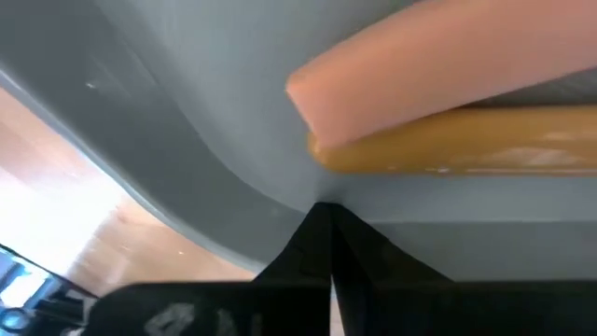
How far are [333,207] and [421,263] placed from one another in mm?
39

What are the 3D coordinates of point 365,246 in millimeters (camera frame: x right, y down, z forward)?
(16, 19, 73)

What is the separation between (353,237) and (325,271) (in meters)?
0.02

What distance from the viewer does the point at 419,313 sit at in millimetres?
43

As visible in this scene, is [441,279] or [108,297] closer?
[108,297]

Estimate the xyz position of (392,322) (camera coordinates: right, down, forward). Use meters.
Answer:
(0.016, 0.026, 0.051)

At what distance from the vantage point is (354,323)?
0.236 ft

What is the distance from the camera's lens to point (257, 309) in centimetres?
3.5

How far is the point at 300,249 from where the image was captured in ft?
0.23

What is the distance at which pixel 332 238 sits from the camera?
0.09 metres

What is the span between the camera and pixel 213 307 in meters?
0.03

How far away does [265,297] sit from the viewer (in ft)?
0.11

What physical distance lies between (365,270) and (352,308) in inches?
0.67

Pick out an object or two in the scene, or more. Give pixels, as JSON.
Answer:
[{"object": "orange handle", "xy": [466, 140]}]

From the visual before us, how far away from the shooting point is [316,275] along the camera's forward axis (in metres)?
0.06

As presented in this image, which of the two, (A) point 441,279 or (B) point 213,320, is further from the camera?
(A) point 441,279
